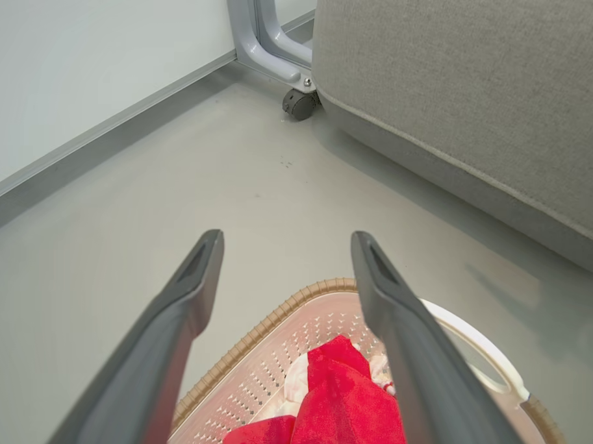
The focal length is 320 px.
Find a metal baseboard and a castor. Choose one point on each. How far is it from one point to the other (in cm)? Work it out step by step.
Metal baseboard: at (24, 175), depth ≈ 46.1 cm
Castor: at (298, 102), depth ≈ 57.0 cm
Offset across the image ≈ 43.6 cm
Depth offset = 57.0 - 46.1 = 10.9 cm
Distance = √(offset across the image² + depth offset²) = √(43.6² + 10.9²) = 44.9 cm
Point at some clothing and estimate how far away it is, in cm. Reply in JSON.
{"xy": [343, 409], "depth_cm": 25.3}
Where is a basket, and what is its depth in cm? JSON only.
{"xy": [252, 343], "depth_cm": 24.4}
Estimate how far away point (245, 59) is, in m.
0.610
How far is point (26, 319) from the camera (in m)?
0.396
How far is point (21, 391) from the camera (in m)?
0.349
